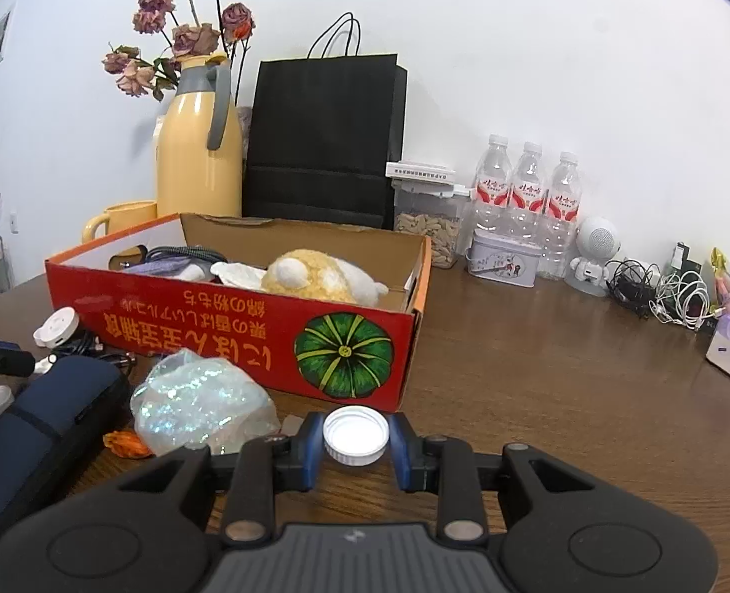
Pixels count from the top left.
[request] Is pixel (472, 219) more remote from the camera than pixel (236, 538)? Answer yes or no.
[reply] yes
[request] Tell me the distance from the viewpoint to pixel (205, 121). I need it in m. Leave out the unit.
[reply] 0.459
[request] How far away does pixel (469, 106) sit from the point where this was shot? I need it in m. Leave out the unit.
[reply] 0.582
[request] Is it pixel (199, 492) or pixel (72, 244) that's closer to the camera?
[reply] pixel (199, 492)
